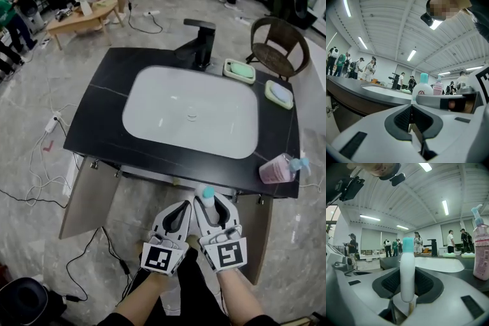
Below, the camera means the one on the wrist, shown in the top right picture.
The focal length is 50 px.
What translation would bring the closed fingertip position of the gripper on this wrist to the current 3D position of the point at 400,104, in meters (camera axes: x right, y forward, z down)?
(-0.040, 0.047, 0.027)

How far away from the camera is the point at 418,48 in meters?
2.165

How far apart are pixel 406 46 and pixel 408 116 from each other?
2.872 m

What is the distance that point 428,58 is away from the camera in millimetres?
2541

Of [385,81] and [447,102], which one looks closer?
[447,102]

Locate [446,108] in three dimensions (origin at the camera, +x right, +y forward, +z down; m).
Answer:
(0.063, 0.058, 0.044)

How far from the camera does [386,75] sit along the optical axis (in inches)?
146.02

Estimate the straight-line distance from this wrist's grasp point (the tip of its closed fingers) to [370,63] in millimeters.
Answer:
2247

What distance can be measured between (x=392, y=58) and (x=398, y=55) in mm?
749

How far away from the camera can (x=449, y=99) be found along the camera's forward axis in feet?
0.194

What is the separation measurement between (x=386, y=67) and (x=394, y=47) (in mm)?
1787

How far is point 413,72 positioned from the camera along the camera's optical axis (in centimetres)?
440.7

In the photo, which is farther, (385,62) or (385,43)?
(385,62)

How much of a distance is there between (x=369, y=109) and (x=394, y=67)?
414.8 centimetres

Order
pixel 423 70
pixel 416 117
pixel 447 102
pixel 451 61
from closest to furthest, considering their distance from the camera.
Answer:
1. pixel 447 102
2. pixel 416 117
3. pixel 451 61
4. pixel 423 70

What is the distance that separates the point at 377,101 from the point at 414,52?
2.559 metres

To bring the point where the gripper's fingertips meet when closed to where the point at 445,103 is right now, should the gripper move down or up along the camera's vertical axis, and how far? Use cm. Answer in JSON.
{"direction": "up", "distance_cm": 1.8}

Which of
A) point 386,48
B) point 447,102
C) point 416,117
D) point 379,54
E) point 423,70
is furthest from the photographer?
point 423,70

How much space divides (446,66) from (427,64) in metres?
1.454

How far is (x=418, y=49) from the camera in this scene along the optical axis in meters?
2.280

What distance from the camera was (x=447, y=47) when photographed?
1.333m

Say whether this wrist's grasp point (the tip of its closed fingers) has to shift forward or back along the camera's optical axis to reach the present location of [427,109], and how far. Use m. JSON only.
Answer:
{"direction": "back", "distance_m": 0.035}

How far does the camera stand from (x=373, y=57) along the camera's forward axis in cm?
160.5

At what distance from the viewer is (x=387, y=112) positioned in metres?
0.069

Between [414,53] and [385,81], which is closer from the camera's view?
[414,53]

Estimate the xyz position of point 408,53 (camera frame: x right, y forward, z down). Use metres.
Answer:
(0.036, 2.740, -1.781)

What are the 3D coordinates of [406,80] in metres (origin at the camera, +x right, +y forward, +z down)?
(-0.044, 4.259, -0.128)
